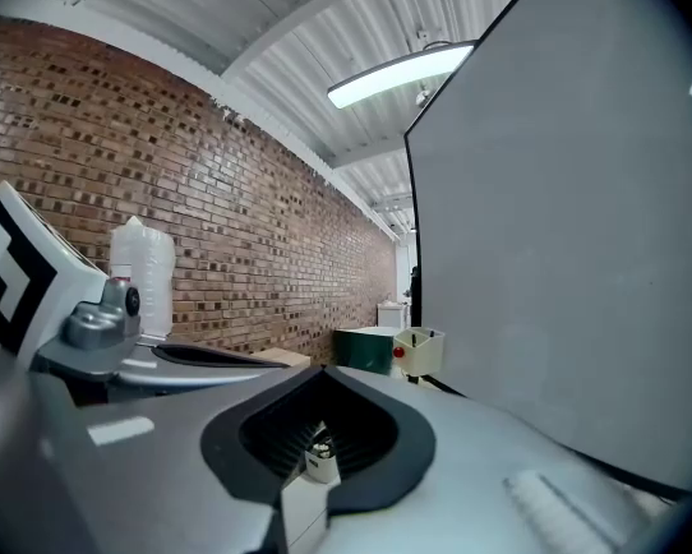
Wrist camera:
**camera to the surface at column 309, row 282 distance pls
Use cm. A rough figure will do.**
Depth: 194 cm.

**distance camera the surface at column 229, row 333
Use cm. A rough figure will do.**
I'd say 113 cm.

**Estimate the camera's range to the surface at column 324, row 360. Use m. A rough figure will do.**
Maybe 2.12 m.

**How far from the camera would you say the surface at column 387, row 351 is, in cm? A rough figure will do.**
About 205 cm.

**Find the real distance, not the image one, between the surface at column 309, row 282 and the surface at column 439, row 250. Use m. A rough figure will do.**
Best guess: 1.55 m.

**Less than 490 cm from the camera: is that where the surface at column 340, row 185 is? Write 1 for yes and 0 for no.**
1

